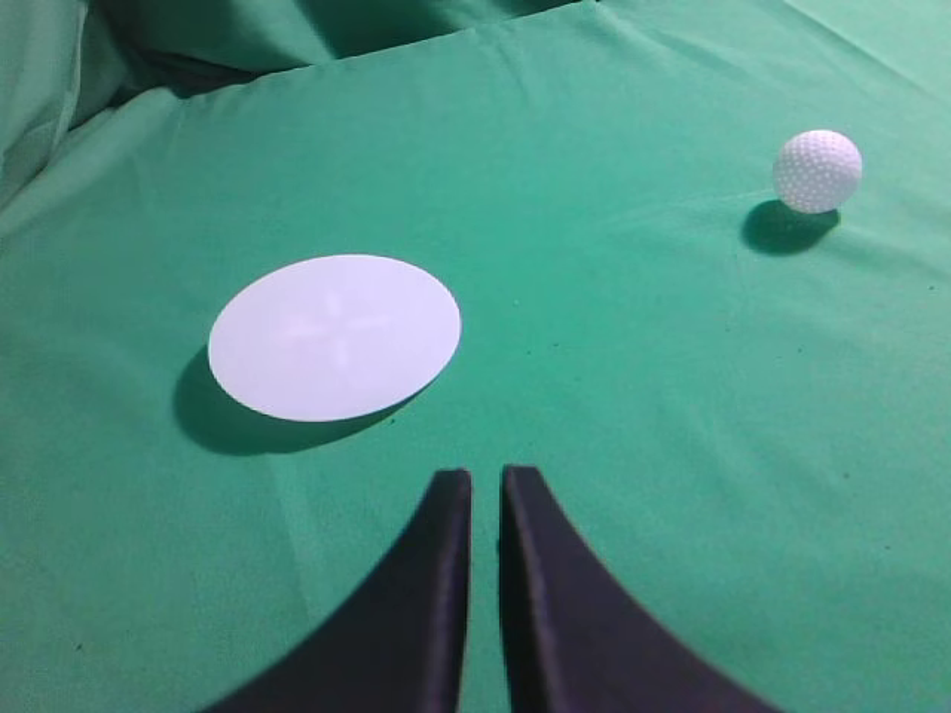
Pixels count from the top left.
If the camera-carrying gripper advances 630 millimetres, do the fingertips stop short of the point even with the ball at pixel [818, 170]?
No.
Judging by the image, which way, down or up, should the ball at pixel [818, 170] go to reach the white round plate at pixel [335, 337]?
Down.
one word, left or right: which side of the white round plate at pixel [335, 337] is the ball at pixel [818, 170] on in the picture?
Right.
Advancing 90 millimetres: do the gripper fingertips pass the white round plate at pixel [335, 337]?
No.
